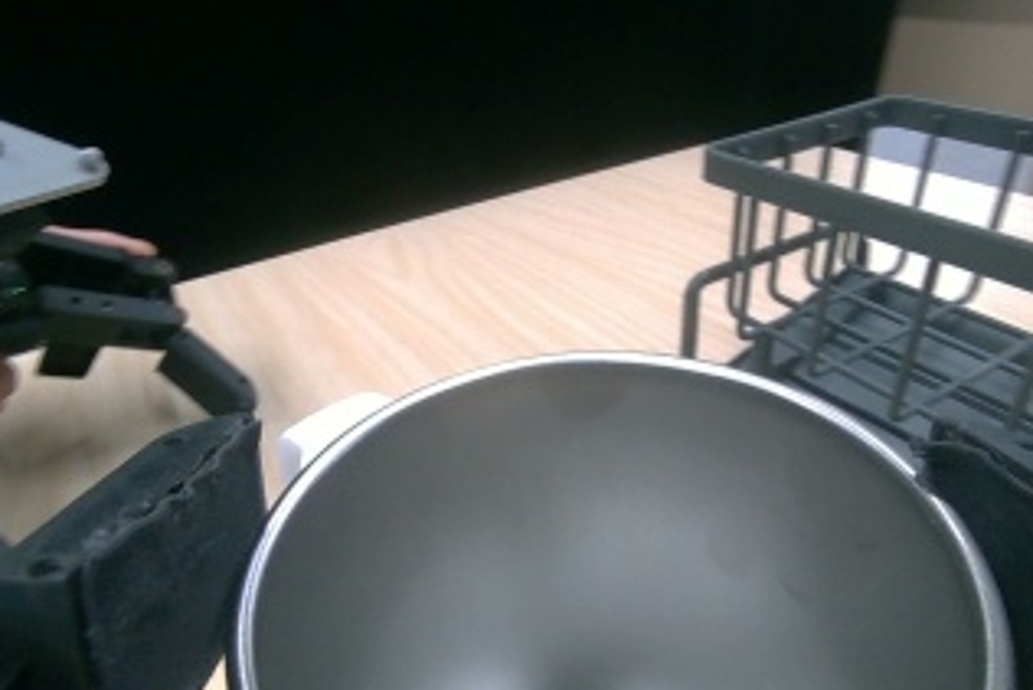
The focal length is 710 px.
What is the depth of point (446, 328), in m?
0.342
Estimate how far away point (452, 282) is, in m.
0.382
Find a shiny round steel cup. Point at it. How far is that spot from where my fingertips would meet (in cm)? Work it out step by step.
Where the fingertips would meet: pixel (574, 433), depth ≈ 11.2 cm
Shiny round steel cup: pixel (612, 577), depth ≈ 11.7 cm
Forward = object depth - fingertip depth = 11.7 - 11.2 = 0.5 cm
Right of the fingertips ≈ 0.7 cm
Down from the fingertips ≈ 2.4 cm
Straight-line distance = √(forward² + right² + down²) = √(0.5² + 0.7² + 2.4²) = 2.5 cm
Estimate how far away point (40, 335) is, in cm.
24.1
